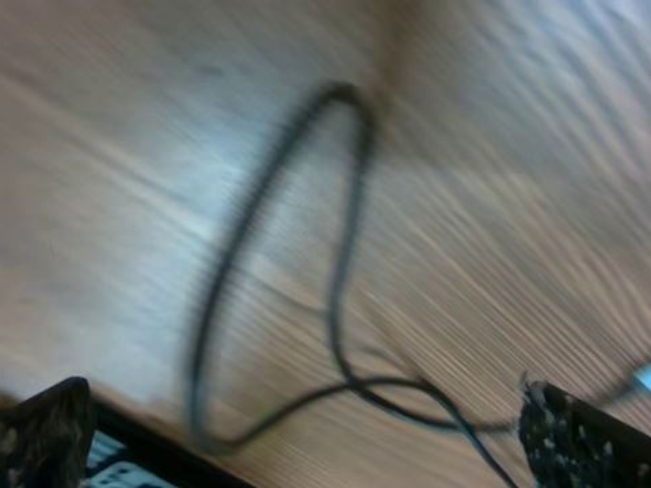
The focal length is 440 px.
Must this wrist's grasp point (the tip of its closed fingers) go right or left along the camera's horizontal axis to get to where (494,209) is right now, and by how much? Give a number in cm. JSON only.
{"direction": "right", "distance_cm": 7.1}

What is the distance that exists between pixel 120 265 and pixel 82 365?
0.372 ft

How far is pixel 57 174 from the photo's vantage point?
0.648ft

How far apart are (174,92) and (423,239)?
0.12 m

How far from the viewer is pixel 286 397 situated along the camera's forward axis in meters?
0.28

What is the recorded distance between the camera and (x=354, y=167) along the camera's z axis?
17.4 centimetres

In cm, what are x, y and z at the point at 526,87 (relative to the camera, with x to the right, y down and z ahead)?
(6.6, -5.2, 14.7)

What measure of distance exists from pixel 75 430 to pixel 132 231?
0.14 m

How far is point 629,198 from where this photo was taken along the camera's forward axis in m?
0.17

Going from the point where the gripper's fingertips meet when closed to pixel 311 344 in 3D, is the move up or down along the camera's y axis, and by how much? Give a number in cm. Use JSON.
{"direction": "down", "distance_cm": 2.2}

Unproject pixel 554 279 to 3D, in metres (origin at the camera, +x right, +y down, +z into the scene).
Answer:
(0.098, 0.015, 0.192)

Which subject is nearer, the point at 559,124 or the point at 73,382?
the point at 73,382

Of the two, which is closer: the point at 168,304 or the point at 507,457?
the point at 168,304

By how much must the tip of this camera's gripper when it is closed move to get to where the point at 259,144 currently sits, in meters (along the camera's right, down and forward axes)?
(-0.022, -0.073, 0.079)

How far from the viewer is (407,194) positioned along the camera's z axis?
17.8 cm

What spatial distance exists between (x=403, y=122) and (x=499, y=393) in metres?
0.17

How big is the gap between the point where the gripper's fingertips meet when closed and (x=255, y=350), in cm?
16.4

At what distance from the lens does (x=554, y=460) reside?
0.08m

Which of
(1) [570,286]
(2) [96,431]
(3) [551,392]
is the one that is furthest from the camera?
(2) [96,431]

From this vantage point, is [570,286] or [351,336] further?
[351,336]

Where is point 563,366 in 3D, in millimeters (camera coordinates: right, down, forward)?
(119, 61, 223)

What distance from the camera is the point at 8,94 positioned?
0.579 ft

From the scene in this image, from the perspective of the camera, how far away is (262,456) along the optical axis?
329 millimetres

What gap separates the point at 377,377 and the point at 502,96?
0.538 feet

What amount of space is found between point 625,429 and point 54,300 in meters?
0.28

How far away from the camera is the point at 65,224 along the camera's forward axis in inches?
8.49

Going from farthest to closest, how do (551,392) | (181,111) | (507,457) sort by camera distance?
(507,457), (181,111), (551,392)
